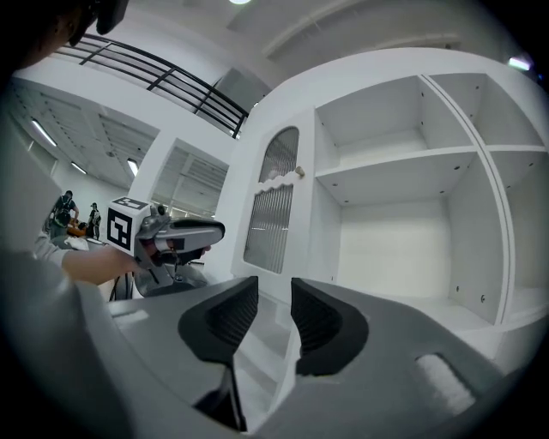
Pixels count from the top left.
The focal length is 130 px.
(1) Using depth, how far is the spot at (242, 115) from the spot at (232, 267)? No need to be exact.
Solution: Close to 264 cm.
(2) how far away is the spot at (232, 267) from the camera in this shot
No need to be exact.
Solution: Approximately 44 cm.
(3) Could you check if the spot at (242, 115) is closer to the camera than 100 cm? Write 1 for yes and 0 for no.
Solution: 0
